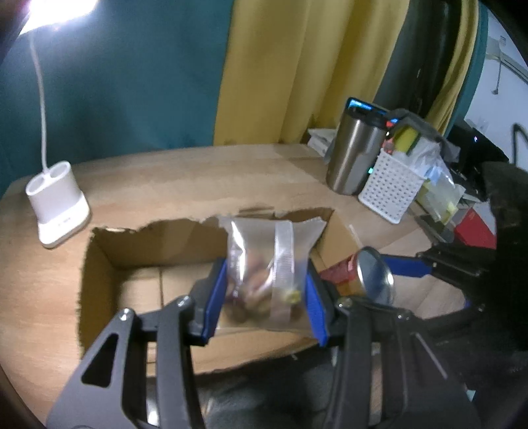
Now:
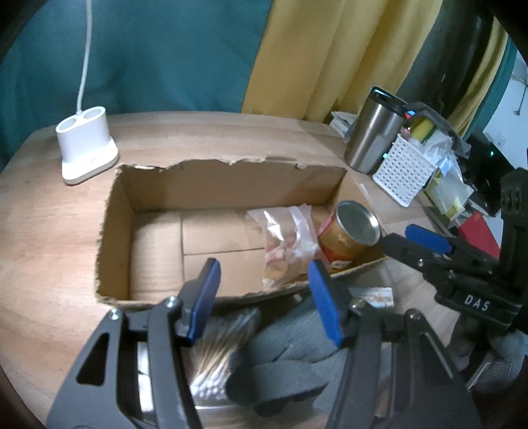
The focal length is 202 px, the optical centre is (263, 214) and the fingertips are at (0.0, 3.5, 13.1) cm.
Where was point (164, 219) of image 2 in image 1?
[143, 275]
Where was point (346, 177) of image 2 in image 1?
[333, 217]
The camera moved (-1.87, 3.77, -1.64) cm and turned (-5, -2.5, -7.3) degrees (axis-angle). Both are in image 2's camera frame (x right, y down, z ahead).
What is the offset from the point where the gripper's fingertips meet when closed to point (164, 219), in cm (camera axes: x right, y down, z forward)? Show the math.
Same point in image 1: (143, 275)
Lens distortion: too large to triangulate
Depth ≈ 19.7 cm
Right of the camera ≈ -10.6 cm
Down from the camera ≈ 0.6 cm
Offset = (right, down, depth) − fingertips = (-10.6, 0.6, 19.7) − (0.0, 3.5, 13.1) = (-10.6, -2.9, 6.6) cm
Would the fingertips close on that exact spot? no
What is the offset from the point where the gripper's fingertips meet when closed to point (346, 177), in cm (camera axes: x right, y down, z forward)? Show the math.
Same point in image 1: (333, 217)
Lens distortion: too large to triangulate
Depth ≈ 23.4 cm
Right of the camera ≈ 10.4 cm
Down from the camera ≈ -4.6 cm
Offset = (right, down, depth) − fingertips = (10.4, -4.6, 23.4) − (0.0, 3.5, 13.1) = (10.4, -8.1, 10.3) cm
Would the fingertips close on that exact spot? no
